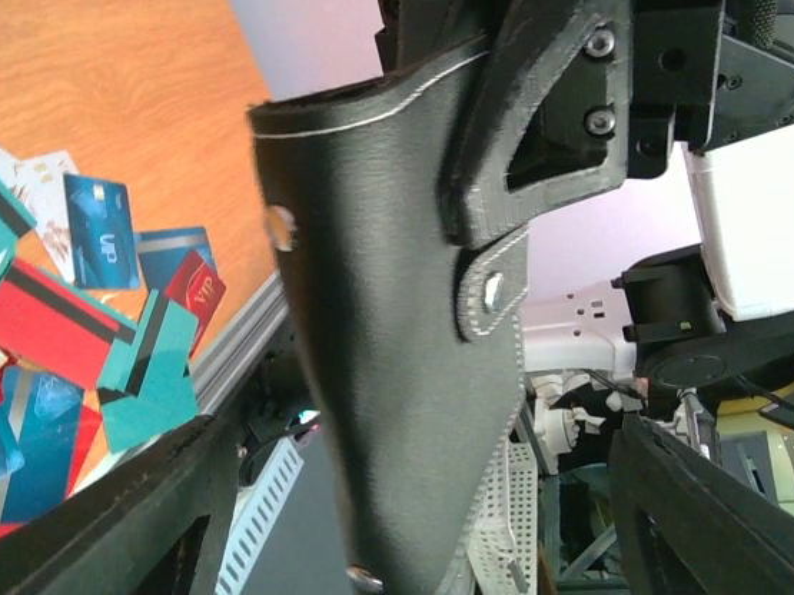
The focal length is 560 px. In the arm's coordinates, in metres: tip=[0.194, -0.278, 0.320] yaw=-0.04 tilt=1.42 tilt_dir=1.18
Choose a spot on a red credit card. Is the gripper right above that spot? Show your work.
Red credit card: pixel (196, 286)
Spot straight below the gripper: (417, 446)
Offset right in the picture ≈ 0.185 m, after correcting for the viewing angle (in raw pixels, the point is left of the landing spot)
Offset up in the picture ≈ 0.263 m
Picture right, in the arm's axes = (cos(yaw), sin(yaw)) = (cos(-0.04), sin(-0.04)) = (0.999, -0.040)
Picture up, in the arm's axes = (-sin(yaw), cos(yaw)) = (0.040, 0.999)
Move = offset right × picture right + offset up × picture up = 0.185 × (0.999, -0.040) + 0.263 × (0.040, 0.999) = (0.195, 0.255) m
New position = tip + move = (0.194, -0.278) + (0.195, 0.255) = (0.389, -0.023) m
Length of the move = √(0.195² + 0.255²) = 0.321 m
Lined up (within 0.02 m)? 0.321 ≥ 0.02, so no
